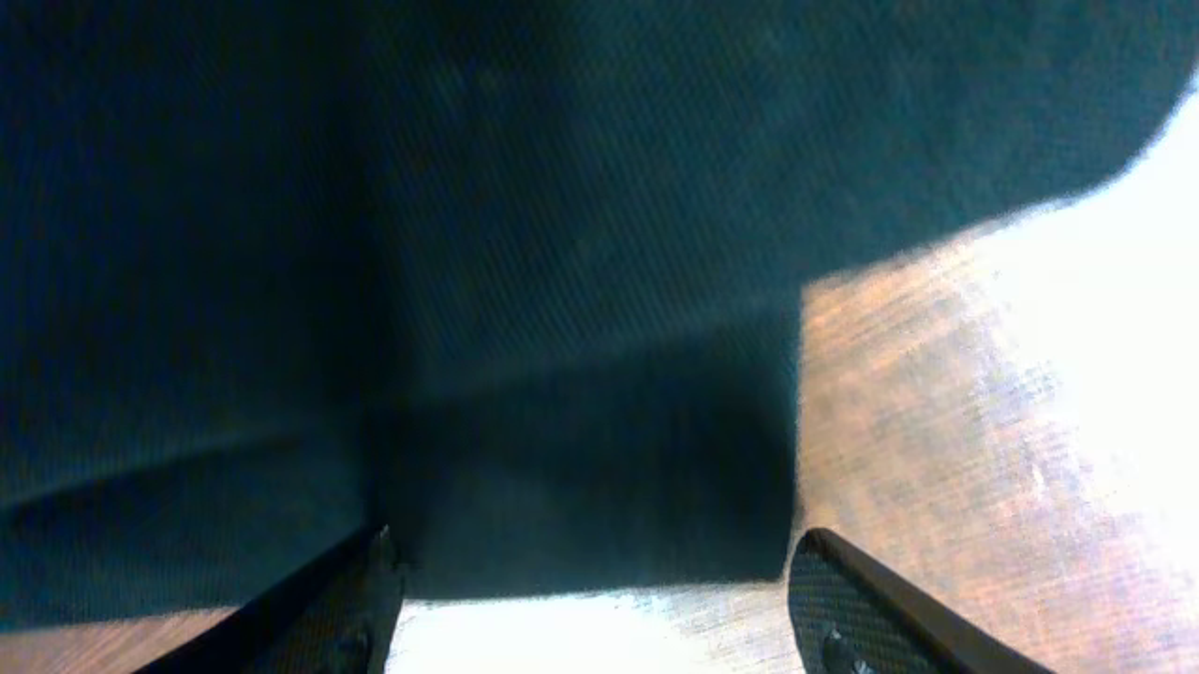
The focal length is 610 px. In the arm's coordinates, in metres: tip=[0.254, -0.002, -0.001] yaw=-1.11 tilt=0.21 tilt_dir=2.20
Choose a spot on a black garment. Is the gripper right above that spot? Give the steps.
Black garment: at (418, 236)
Where the gripper would land: (596, 543)
Error right in the image: about -0.025 m
Error up in the image: about 0.049 m
Image right, in the arm's axes = (cos(yaw), sin(yaw)) = (cos(-1.11), sin(-1.11)) = (0.445, -0.896)
Image up, in the arm's axes = (-sin(yaw), cos(yaw)) = (0.896, 0.445)
Move = error right * image right + error up * image up = -0.025 * (0.445, -0.896) + 0.049 * (0.896, 0.445) = (0.033, 0.044) m
New position = tip + move = (0.254, -0.002) + (0.033, 0.044) = (0.287, 0.042) m
Distance to move = sqrt(0.033^2 + 0.044^2) = 0.055 m
Lined up (within 0.02 m)? 0.055 >= 0.02, so no
